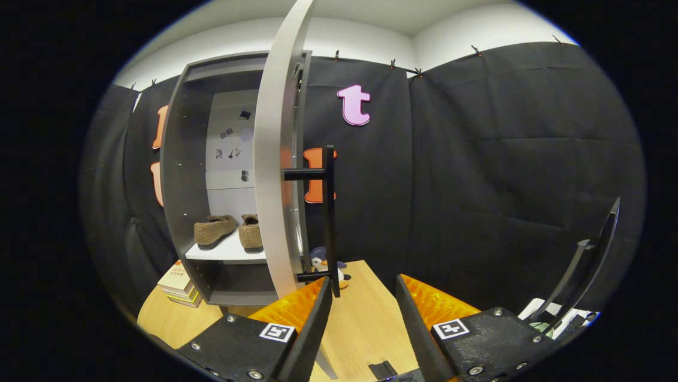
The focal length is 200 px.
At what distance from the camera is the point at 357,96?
1.091 meters

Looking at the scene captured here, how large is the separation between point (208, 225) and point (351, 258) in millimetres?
935

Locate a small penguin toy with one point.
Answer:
(324, 265)

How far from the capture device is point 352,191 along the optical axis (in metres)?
1.153

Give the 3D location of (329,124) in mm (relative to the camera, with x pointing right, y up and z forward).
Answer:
(-65, 446, 1091)

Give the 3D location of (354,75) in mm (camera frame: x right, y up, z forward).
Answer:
(75, 863, 1067)

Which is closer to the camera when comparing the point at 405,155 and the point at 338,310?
the point at 338,310

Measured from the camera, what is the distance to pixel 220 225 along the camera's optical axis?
535 mm

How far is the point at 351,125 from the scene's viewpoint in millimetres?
1112

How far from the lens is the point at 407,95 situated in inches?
45.02

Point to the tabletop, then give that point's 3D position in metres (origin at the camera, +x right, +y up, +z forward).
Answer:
(363, 327), at (0.063, -0.502, 0.481)

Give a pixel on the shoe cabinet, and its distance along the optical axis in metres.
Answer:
[193, 171], 0.513 metres

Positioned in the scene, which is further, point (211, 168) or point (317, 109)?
point (317, 109)

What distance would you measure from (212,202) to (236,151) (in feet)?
0.790

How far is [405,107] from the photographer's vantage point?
115.4cm

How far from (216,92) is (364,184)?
3.177 ft

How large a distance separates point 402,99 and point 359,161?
584 millimetres

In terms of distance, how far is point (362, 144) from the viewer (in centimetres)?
113.7

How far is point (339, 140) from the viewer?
111.3 centimetres
